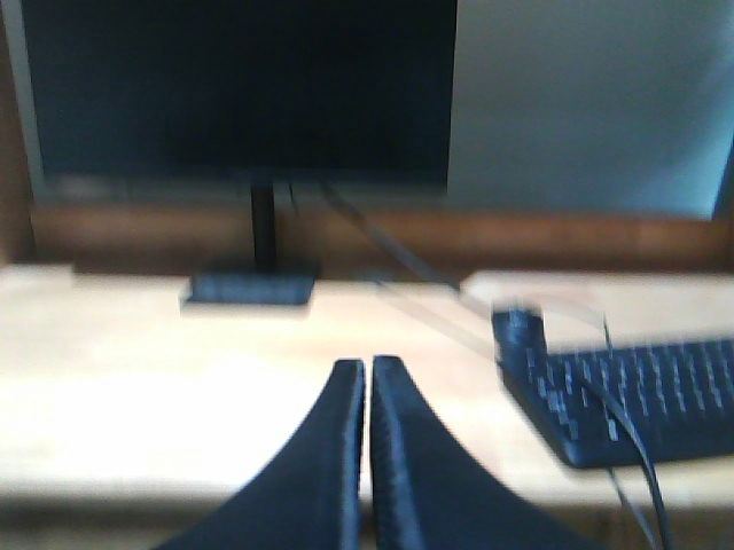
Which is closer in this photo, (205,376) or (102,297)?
(205,376)

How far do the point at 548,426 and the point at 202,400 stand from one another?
1.071 feet

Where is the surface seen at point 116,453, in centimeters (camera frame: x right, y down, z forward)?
(-21.3, 16.8, 48.6)

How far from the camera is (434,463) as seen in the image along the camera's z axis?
3.03 inches

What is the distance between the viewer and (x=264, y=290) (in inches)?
32.01

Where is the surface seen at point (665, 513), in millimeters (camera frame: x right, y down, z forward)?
(232, 202, 447)

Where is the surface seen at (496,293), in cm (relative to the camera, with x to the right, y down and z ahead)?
(19.0, 5.7, 84.3)

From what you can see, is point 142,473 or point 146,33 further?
point 146,33

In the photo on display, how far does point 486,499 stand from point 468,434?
0.479 meters

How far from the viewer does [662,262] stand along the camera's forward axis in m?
0.966

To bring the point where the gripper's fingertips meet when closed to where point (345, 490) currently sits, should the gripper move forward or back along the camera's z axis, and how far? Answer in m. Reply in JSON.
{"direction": "back", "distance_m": 0.050}

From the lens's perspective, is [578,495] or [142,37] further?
[142,37]

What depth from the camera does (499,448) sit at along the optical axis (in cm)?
50.4

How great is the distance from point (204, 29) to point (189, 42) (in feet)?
0.083

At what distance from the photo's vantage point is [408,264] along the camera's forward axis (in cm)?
94.0

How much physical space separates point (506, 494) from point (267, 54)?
719 millimetres

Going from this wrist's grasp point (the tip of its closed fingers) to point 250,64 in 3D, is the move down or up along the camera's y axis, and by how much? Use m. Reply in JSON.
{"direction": "up", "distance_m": 0.270}

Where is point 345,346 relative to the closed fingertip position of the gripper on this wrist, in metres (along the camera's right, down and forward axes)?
(-0.026, 0.078, 0.552)

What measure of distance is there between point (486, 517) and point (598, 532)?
49.0 centimetres

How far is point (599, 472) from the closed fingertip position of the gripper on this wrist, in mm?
429

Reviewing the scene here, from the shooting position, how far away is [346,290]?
839 mm

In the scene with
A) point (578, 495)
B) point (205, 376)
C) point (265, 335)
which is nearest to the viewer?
point (578, 495)

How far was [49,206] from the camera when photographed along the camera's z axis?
0.938m

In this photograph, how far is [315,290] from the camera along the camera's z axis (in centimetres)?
83.4

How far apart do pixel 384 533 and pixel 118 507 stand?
48.9 cm

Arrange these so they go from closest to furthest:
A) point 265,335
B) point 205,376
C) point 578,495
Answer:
1. point 578,495
2. point 205,376
3. point 265,335

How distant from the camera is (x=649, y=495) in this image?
1.499 feet
